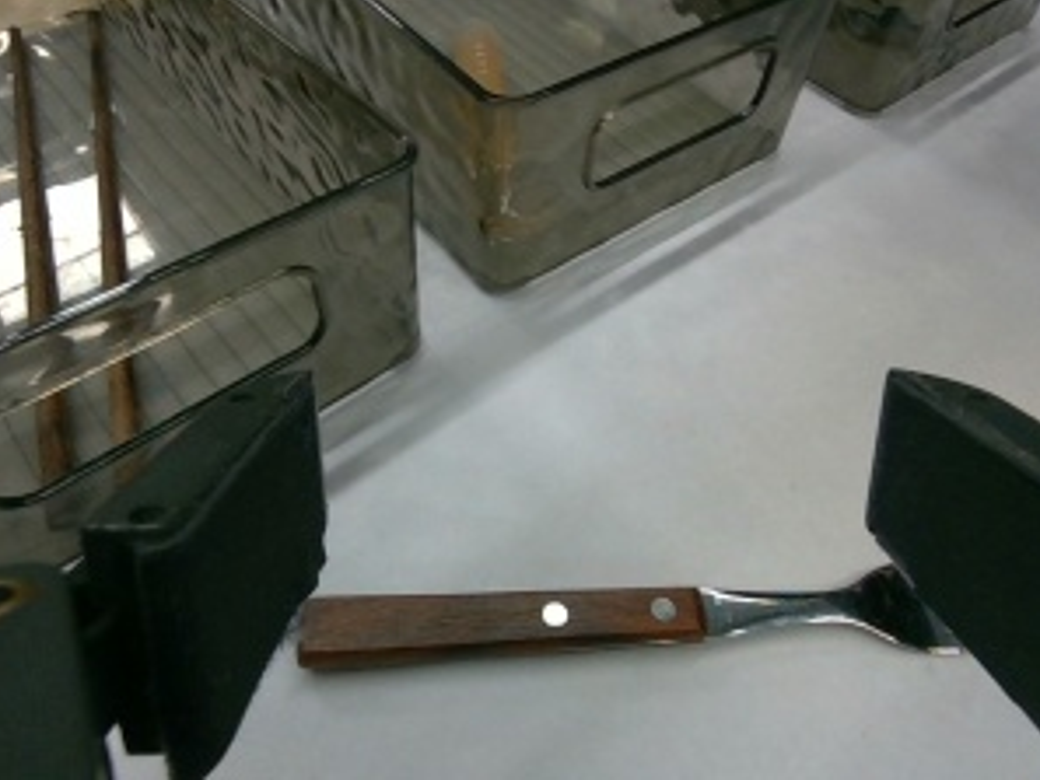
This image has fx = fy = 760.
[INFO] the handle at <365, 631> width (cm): 1.4
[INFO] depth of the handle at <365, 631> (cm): 18.1
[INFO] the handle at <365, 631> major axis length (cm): 9.7
